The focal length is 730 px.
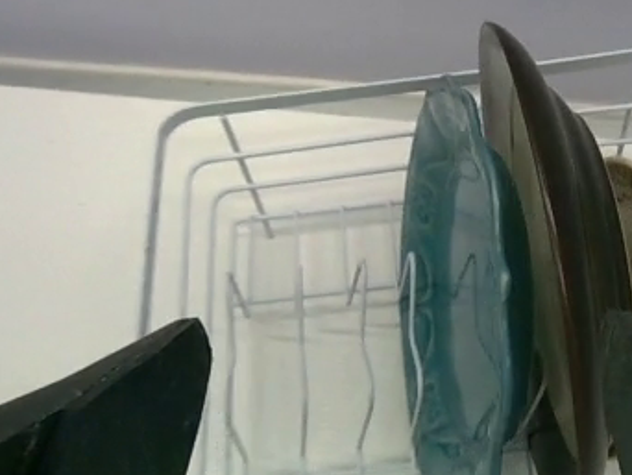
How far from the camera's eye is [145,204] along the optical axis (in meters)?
0.539

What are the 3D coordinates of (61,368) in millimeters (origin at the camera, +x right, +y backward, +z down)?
(-156, -481, 82)

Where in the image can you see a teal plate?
(462, 291)

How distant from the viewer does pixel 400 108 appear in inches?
21.47

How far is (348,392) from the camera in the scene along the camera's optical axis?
17.09 inches

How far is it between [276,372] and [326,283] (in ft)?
0.214

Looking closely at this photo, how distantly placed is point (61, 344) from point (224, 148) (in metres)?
0.175

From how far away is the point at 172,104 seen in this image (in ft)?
1.926

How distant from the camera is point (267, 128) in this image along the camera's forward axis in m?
0.557

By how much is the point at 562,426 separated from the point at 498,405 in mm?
24

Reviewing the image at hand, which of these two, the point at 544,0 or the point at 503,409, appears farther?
the point at 544,0

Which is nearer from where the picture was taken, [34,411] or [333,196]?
[34,411]

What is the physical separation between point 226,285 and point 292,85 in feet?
0.582

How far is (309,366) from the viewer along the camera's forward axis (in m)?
0.449

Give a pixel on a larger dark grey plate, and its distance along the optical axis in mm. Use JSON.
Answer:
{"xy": [564, 263], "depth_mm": 219}

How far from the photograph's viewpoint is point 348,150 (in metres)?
0.532

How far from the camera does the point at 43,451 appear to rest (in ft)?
0.304

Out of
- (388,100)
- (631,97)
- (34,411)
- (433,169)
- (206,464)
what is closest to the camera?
(34,411)

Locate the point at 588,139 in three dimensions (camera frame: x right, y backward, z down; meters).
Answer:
(0.097, -0.249, -0.035)
